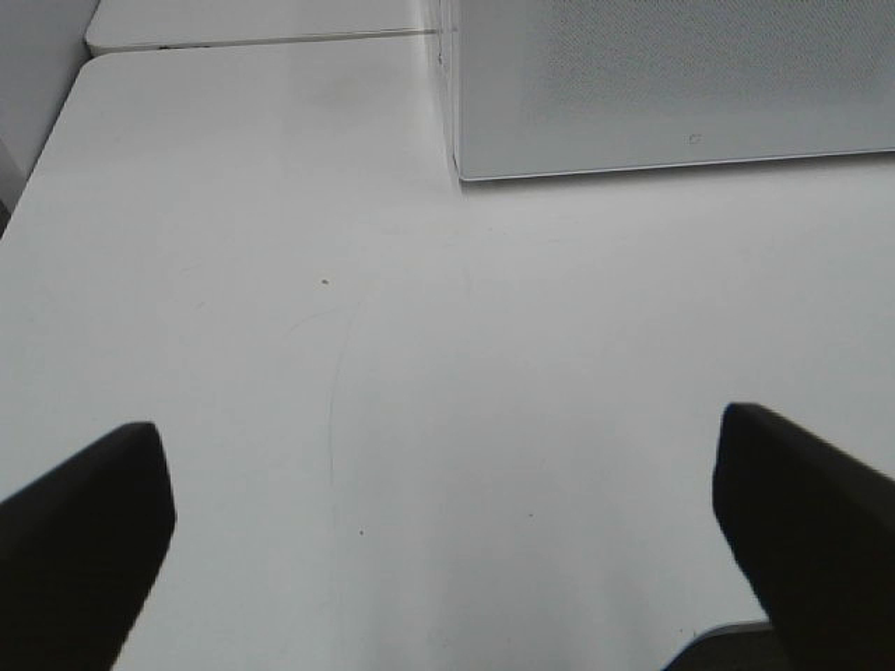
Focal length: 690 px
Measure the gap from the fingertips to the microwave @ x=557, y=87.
It's 40.1 centimeters.
